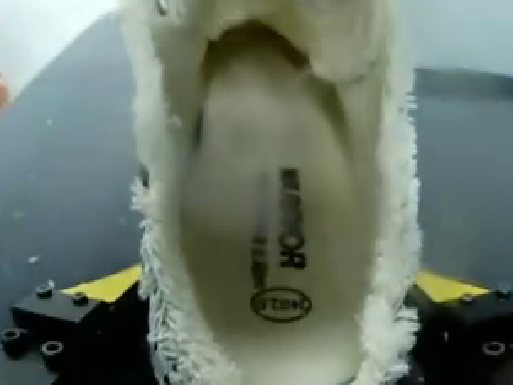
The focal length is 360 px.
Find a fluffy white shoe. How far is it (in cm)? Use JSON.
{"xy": [255, 291], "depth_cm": 10.6}
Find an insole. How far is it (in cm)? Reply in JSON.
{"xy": [279, 220], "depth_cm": 12.2}
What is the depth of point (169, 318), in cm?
7.9
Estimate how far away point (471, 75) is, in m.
0.40
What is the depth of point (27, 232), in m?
0.14
